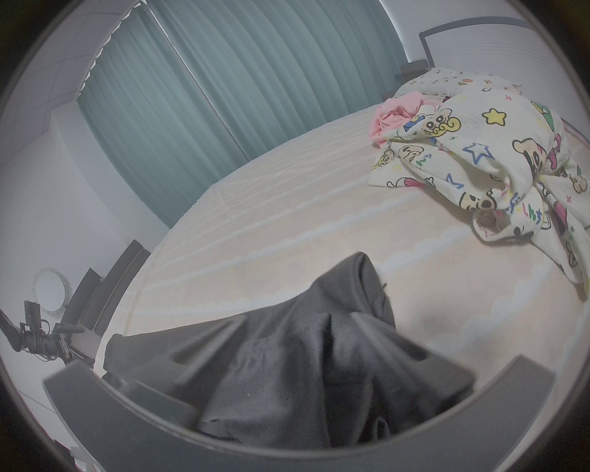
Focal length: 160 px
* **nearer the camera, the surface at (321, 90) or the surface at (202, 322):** the surface at (202, 322)
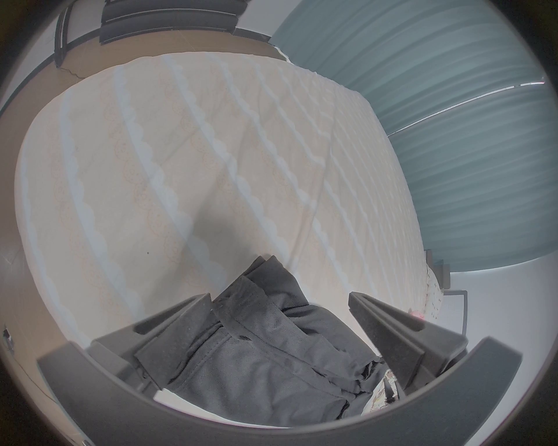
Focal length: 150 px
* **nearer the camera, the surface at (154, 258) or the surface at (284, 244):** the surface at (154, 258)
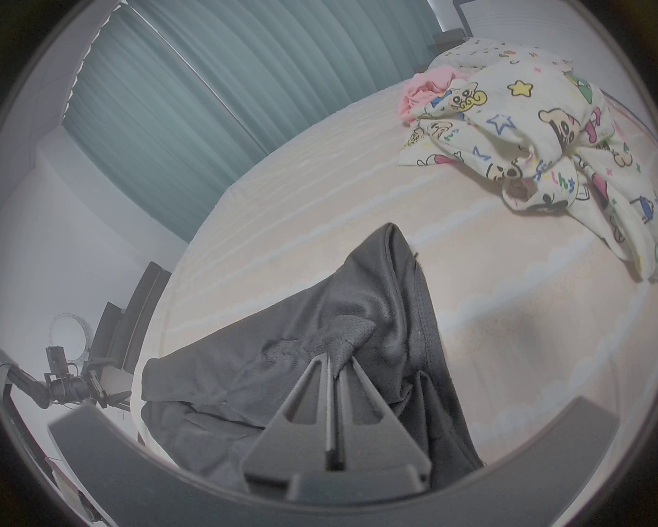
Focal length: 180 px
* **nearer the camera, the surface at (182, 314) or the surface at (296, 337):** the surface at (296, 337)
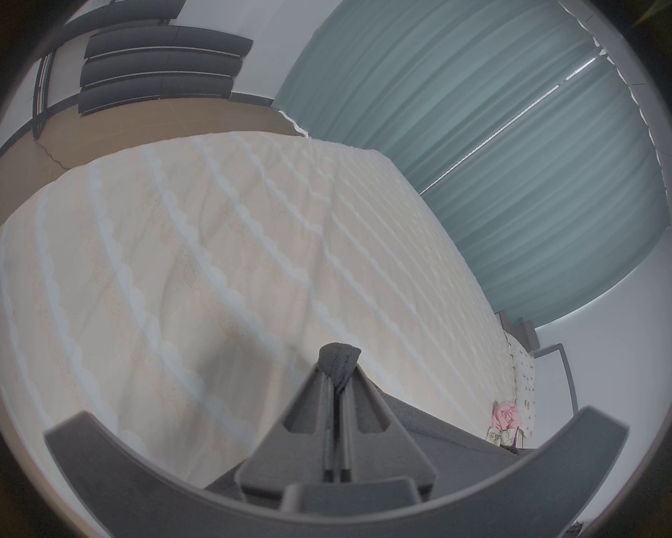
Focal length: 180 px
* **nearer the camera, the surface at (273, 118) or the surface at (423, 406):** the surface at (423, 406)
